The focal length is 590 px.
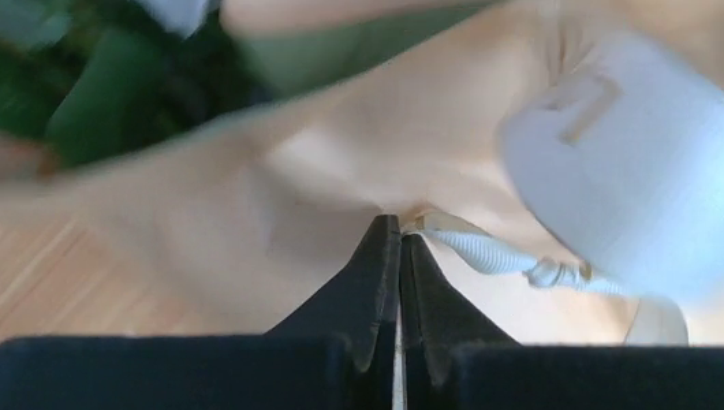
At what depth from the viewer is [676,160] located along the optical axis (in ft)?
0.350

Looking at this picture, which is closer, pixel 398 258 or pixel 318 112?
pixel 398 258

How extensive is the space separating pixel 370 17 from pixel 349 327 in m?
0.085

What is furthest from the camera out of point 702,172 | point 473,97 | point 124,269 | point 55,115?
point 124,269

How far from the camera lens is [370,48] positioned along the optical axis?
146mm

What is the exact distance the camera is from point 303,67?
145 millimetres

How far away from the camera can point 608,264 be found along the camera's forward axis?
0.385 feet

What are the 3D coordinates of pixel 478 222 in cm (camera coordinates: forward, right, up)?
(17.0, 3.4, -0.5)

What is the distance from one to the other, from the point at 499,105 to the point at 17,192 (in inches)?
4.72

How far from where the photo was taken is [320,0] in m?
0.137

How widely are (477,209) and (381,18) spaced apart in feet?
0.199

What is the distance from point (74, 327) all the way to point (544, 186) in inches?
7.11

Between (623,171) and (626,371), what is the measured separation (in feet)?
0.290

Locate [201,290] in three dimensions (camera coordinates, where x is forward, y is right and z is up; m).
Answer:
(0.221, -0.058, -0.031)

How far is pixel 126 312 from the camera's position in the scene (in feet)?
0.734

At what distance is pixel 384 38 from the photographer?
5.72 inches

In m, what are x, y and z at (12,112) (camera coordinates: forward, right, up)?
(0.136, -0.078, 0.021)

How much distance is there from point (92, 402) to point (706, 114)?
10.9 cm

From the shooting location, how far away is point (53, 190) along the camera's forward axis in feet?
0.467

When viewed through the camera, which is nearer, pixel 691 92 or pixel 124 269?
pixel 691 92

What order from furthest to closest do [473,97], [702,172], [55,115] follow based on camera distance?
[473,97] > [55,115] > [702,172]

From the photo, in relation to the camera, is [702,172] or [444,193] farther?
[444,193]

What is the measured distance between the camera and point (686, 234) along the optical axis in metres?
0.109
